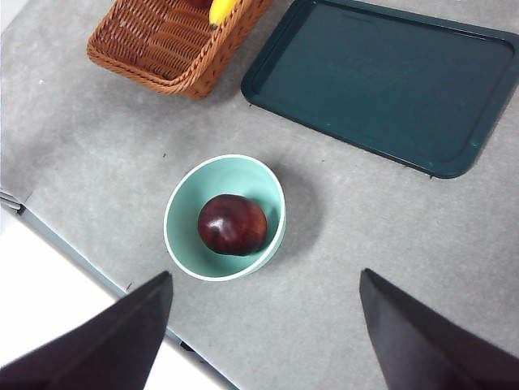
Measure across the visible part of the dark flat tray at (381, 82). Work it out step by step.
Actual span ≈ 27.2 cm
Edges: (276, 28), (500, 115)
Span in pixels = sqrt((500 - 276)^2 + (115 - 28)^2) = 240 px
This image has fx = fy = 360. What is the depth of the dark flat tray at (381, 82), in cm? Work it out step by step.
Depth = focal length * actual span / span in pixels = 360 * 27.2 / 240 = 40.8 cm
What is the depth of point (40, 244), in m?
0.465
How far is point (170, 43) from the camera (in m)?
0.508
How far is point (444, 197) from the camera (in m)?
0.330
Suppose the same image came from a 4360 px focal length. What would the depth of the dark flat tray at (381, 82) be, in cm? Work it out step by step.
Depth = focal length * actual span / span in pixels = 4360 * 27.2 / 240 = 494.1 cm
